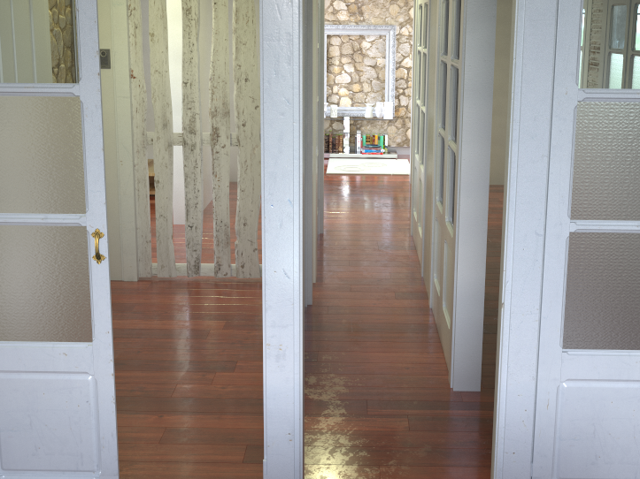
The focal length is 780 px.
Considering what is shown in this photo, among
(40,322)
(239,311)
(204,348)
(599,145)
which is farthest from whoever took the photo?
(239,311)

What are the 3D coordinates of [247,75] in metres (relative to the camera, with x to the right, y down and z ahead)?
(-0.50, -1.12, 5.28)

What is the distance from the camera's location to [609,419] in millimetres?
2733

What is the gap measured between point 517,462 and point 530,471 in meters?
0.06

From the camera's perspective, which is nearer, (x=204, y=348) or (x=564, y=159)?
(x=564, y=159)

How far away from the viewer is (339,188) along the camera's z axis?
873cm

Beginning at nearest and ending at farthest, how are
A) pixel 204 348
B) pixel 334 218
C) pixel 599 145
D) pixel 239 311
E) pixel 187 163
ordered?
pixel 599 145 < pixel 204 348 < pixel 239 311 < pixel 187 163 < pixel 334 218

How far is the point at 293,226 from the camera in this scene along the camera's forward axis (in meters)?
2.58

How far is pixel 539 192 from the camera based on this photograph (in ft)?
8.22

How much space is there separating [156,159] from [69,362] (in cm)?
290

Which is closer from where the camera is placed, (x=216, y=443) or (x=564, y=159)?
(x=564, y=159)

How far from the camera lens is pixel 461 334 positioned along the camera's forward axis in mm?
3930

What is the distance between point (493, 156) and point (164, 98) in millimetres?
4665

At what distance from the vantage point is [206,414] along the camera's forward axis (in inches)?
150

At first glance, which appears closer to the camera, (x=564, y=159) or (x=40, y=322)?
(x=564, y=159)

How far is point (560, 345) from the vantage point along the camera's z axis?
8.74 ft

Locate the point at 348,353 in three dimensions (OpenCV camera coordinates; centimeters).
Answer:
(16, 63, 446)

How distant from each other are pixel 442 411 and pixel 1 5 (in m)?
2.61

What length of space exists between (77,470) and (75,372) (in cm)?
37

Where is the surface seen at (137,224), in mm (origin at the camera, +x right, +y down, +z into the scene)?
(-1286, -113, 5591)

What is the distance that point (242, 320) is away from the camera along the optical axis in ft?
16.2

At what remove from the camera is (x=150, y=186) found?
8.54 m

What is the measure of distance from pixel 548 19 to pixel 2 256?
1943 millimetres
